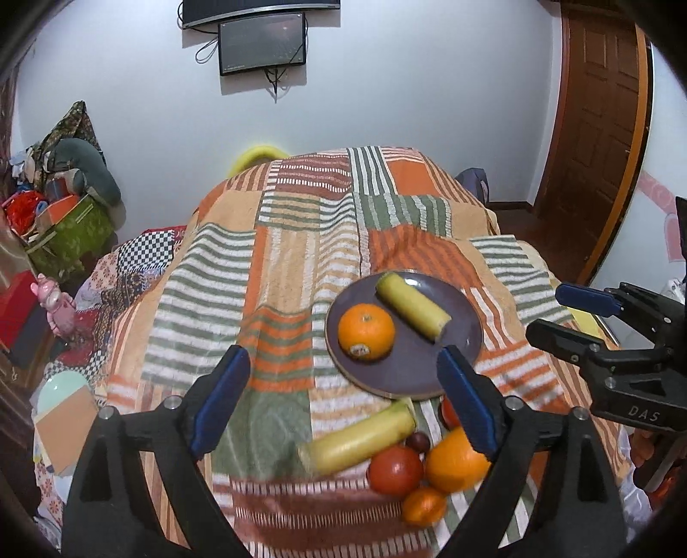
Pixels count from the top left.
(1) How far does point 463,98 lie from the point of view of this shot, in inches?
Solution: 47.5 inches
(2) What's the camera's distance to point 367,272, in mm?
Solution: 396 millimeters
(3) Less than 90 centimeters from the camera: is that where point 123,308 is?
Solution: Yes
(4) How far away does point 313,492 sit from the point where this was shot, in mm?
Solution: 173 millimeters
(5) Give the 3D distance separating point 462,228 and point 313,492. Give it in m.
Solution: 0.552 meters
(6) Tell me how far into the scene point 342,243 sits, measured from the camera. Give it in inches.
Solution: 16.6 inches
